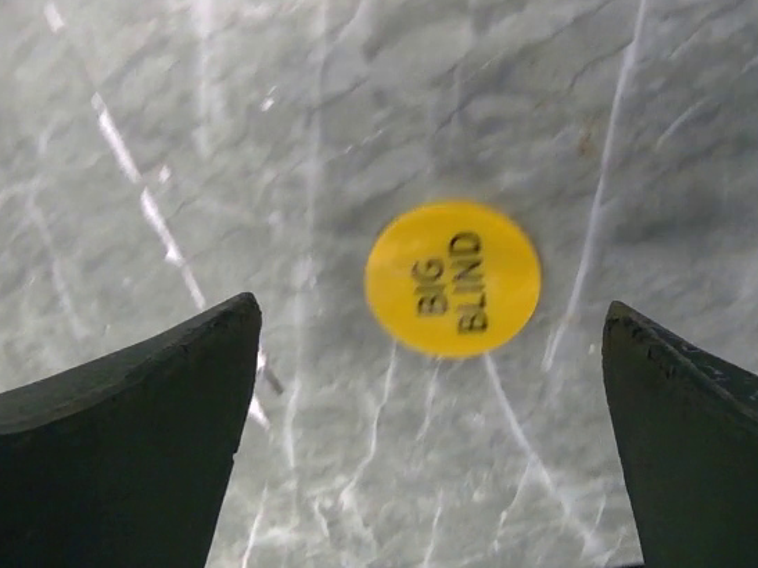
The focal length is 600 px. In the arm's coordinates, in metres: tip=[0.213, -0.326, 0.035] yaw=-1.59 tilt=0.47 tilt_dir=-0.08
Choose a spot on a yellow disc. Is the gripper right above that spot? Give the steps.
Yellow disc: at (451, 276)
Where the gripper would land: (432, 270)
Gap right in the image ≈ 0.005 m
Gap up in the image ≈ -0.002 m
Image right, in the arm's axes = (cos(yaw), sin(yaw)) = (cos(-1.59), sin(-1.59)) = (-0.019, -1.000)
Image up, in the arm's axes = (-sin(yaw), cos(yaw)) = (1.000, -0.019)
Move = gap right · image right + gap up · image up = 0.005 · (-0.019, -1.000) + (-0.002) · (1.000, -0.019) = (-0.002, -0.005) m
New position = tip + move = (0.213, -0.326) + (-0.002, -0.005) = (0.211, -0.331) m
Length of the move = √((-0.002)² + (-0.005)²) = 0.005 m
Lined up (within 0.02 m)? 0.005 < 0.02, so yes
